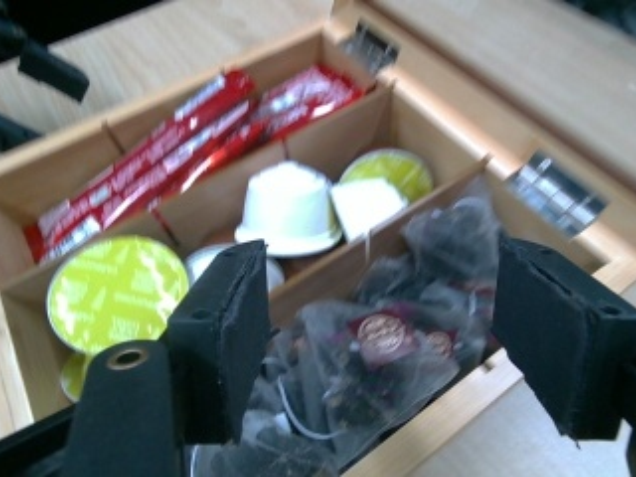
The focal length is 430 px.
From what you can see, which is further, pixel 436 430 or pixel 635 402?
pixel 436 430

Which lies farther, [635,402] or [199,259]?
[199,259]

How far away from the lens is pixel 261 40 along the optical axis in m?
0.389

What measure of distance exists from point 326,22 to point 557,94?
188 millimetres

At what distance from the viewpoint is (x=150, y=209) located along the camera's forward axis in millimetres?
199

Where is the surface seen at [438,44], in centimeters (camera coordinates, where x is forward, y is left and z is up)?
(22.2, -6.3, 10.2)

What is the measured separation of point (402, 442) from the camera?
13.6cm

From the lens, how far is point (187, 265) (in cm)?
20.0

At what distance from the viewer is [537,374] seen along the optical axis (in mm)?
82

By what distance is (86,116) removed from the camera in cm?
35.5

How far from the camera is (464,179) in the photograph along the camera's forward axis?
7.56 inches

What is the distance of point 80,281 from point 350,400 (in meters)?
0.120

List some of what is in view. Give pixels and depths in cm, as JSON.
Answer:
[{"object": "round red tag", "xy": [382, 330], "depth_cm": 15.7}]

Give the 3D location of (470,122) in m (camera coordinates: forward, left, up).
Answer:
(0.209, -0.076, 0.058)

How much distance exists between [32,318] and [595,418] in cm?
20.9

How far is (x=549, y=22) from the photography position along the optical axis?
36.9cm

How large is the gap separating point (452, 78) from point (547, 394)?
6.92 inches

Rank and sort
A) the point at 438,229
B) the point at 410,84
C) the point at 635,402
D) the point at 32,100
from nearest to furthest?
the point at 635,402, the point at 438,229, the point at 410,84, the point at 32,100
